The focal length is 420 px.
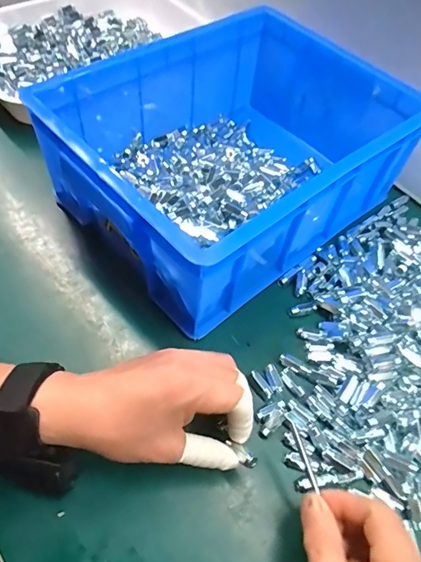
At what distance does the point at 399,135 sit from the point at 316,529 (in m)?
0.353

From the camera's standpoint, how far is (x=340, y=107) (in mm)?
541

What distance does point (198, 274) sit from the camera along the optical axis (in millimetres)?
319

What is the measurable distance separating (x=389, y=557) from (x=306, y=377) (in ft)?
0.532

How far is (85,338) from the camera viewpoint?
399mm

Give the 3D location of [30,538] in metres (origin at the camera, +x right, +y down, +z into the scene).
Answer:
(-0.131, 0.188, 0.299)

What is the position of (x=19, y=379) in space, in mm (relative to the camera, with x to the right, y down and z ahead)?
(-130, 67, 286)

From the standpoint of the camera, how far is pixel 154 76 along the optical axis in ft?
1.592

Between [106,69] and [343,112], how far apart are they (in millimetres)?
290

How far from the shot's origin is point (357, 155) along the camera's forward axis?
0.383 metres

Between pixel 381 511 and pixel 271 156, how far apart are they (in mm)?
430

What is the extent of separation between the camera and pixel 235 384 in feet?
0.987

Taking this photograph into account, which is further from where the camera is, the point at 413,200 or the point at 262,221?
the point at 413,200

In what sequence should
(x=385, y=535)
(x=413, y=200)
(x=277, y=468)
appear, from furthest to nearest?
(x=413, y=200), (x=277, y=468), (x=385, y=535)

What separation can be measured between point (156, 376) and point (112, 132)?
33.8 cm

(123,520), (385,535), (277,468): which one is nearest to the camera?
(385,535)

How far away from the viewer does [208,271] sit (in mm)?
318

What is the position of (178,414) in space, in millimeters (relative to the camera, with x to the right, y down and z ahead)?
(-21, 89, 277)

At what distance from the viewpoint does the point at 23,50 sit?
2.072 ft

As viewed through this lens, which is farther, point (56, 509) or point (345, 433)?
point (345, 433)

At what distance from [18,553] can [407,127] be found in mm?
494

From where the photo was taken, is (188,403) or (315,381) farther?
(315,381)

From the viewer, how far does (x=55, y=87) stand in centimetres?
41.9
